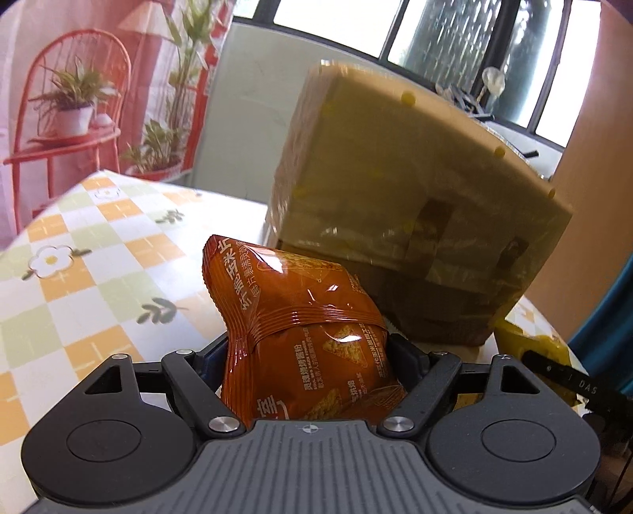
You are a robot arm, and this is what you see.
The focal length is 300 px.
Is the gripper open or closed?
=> The gripper is open, with its two fingers spread apart.
Does pixel 362,242 or the orange-brown snack bag at 292,316 sit farther from the camera?
=> pixel 362,242
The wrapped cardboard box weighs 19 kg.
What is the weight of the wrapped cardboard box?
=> 19 kg
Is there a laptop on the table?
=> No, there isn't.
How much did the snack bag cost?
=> The photo doesn't show a price, so I can't tell what it cost.
Ranking pixel 89,146 and the tall cardboard box at 400,221 by distance from the camera, which comes out farther?
=> pixel 89,146
From where the camera stands, is pixel 420,290 or pixel 366,122 closer?
=> pixel 366,122
